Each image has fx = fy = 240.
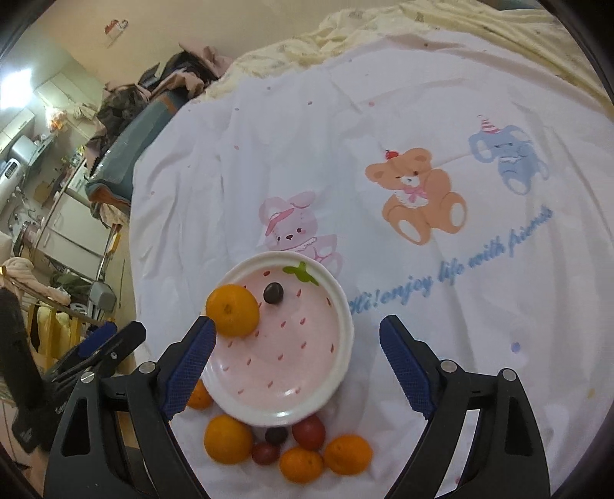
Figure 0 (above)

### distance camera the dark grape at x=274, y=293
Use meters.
About 0.268 m

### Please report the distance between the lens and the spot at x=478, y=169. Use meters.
About 0.210 m

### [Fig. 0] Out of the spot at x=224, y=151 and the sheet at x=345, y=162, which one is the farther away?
The spot at x=224, y=151

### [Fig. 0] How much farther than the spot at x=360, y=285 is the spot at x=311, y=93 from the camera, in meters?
About 0.189 m

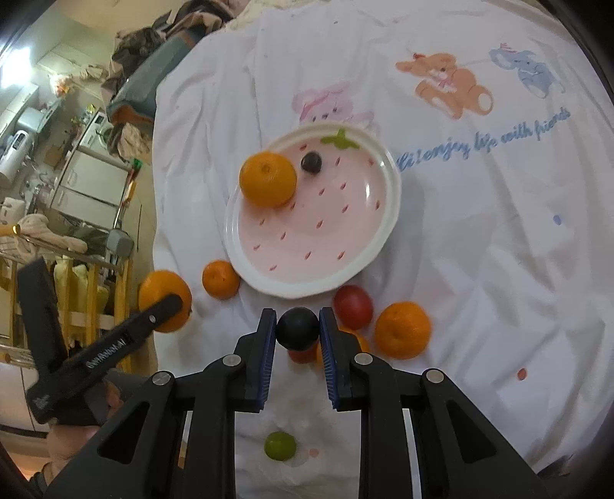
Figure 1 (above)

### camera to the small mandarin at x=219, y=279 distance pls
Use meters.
About 0.241 m

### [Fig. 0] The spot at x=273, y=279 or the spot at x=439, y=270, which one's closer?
The spot at x=439, y=270

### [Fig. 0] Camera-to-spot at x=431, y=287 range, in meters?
About 0.197 m

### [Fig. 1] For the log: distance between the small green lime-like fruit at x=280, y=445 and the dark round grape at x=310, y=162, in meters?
About 0.288 m

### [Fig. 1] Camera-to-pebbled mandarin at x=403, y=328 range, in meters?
About 0.148 m

